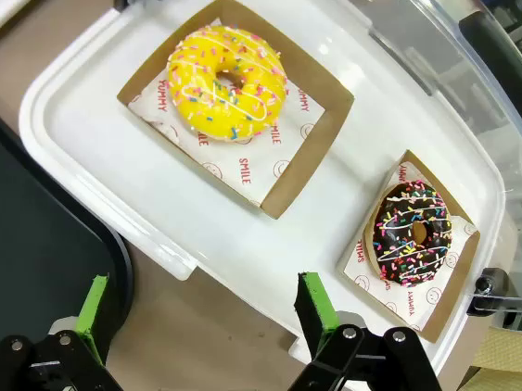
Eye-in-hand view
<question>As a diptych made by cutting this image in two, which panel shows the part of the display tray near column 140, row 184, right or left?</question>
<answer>left</answer>
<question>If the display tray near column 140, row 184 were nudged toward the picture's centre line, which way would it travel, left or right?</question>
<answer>right</answer>
